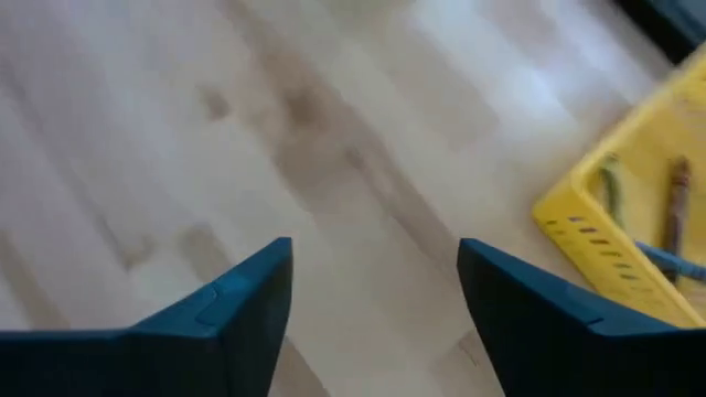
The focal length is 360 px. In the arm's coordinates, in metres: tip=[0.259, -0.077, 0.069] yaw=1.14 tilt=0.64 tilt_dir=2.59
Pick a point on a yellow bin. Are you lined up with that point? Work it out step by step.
Yellow bin: at (660, 133)
Going straight down, the gripper lands at: (358, 275)
Error right in the picture ≈ 0.198 m
Error up in the picture ≈ 0.090 m
Picture right, in the arm's axes = (cos(yaw), sin(yaw)) = (cos(1.14), sin(1.14)) = (0.418, 0.909)
Picture up, in the arm's axes = (-sin(yaw), cos(yaw)) = (-0.909, 0.418)
Move = error right * picture right + error up * picture up = 0.198 * (0.418, 0.909) + 0.090 * (-0.909, 0.418) = (0.001, 0.218) m
Target = tip + move = (0.259, -0.077) + (0.001, 0.218) = (0.260, 0.141) m
Length of the move = sqrt(0.001^2 + 0.218^2) = 0.218 m
Lined up (within 0.02 m)? 0.218 >= 0.02, so no
